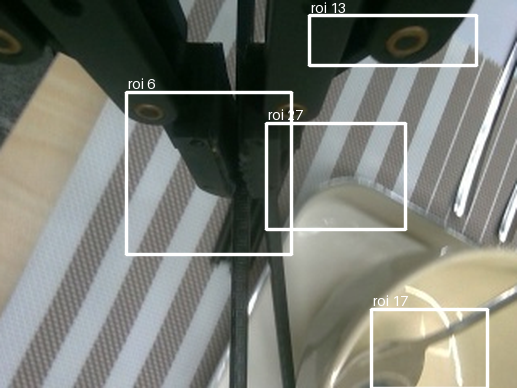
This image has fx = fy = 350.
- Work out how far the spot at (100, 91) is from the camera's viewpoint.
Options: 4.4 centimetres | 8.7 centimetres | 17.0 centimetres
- 17.0 centimetres
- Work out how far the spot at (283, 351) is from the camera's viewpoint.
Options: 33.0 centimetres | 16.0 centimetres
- 16.0 centimetres
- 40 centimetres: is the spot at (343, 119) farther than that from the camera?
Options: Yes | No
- No
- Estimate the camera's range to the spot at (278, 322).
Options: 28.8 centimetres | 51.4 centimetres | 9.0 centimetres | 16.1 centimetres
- 16.1 centimetres
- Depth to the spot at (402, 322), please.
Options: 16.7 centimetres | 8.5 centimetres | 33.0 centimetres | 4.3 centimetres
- 16.7 centimetres
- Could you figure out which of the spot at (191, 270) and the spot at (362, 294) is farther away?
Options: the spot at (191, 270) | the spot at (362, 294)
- the spot at (191, 270)
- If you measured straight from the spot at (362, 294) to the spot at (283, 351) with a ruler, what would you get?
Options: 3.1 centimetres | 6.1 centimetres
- 6.1 centimetres
